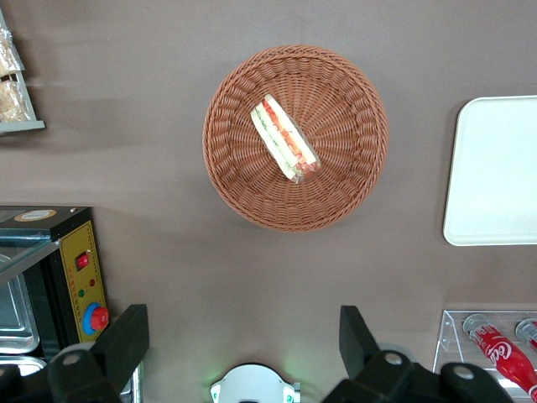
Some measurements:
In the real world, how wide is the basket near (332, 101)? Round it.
About 11 in across.
